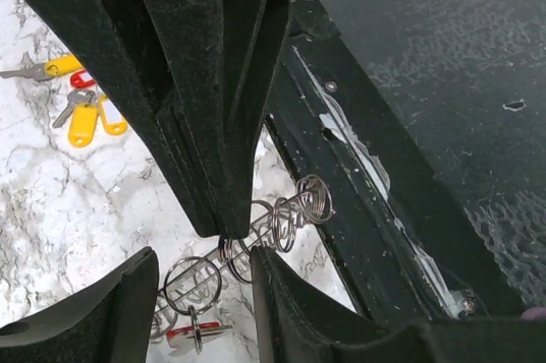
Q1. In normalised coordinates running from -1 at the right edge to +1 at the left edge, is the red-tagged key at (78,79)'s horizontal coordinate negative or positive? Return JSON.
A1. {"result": "positive"}

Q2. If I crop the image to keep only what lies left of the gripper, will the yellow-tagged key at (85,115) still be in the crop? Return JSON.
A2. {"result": "yes"}

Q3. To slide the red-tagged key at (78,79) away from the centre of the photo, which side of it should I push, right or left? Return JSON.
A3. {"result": "right"}

